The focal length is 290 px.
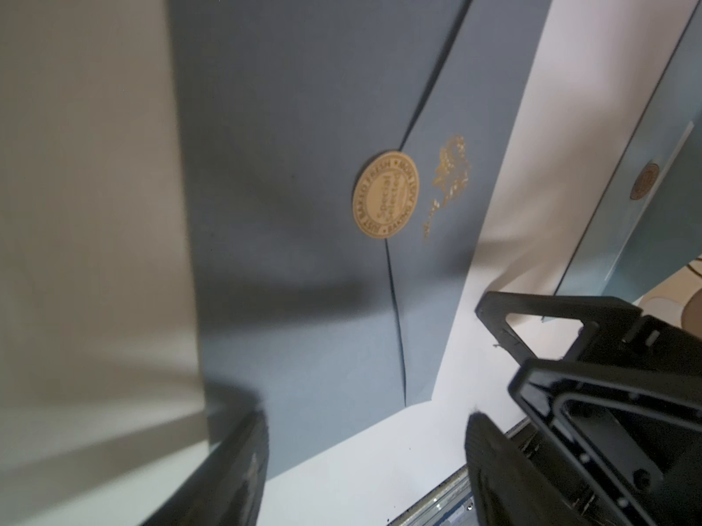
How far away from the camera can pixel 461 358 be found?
0.176 metres

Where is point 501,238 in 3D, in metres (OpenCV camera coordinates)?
(0.076, -0.011, 0.143)

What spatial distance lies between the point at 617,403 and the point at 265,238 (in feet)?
0.447

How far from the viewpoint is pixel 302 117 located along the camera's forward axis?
2.85 inches

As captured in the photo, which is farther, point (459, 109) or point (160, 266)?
point (459, 109)

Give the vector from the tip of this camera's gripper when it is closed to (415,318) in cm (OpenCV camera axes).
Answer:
(2.4, -2.7, 3.7)

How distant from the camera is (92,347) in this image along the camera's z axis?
0.071 metres

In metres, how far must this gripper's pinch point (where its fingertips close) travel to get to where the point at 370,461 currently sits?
0.093

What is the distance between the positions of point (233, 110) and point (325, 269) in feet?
0.157

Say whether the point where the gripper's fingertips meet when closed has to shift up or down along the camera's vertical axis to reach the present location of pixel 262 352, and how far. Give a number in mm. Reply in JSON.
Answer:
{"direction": "up", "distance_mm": 23}

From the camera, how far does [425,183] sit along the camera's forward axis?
0.333 feet

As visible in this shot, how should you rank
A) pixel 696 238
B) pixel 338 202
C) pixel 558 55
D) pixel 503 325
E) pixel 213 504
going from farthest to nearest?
pixel 696 238 → pixel 503 325 → pixel 558 55 → pixel 338 202 → pixel 213 504

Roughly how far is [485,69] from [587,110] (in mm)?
81

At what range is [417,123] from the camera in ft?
0.292

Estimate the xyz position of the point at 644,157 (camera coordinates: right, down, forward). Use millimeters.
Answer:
(209, -70, 196)

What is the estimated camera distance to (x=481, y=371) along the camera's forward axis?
0.661 ft

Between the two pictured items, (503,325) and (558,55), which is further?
(503,325)

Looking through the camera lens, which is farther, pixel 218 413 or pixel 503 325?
pixel 503 325

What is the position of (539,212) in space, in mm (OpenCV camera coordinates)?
(101, -25, 151)

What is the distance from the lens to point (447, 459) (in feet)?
0.799

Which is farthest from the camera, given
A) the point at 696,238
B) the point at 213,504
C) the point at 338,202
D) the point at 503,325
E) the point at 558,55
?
the point at 696,238

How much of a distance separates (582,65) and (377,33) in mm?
104

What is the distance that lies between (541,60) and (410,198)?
0.230 ft

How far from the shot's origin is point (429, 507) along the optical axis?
267 mm

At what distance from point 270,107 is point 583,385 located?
0.461 feet

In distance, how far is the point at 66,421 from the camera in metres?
0.075

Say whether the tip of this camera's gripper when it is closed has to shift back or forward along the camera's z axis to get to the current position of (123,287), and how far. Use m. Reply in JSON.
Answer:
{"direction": "back", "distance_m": 0.026}
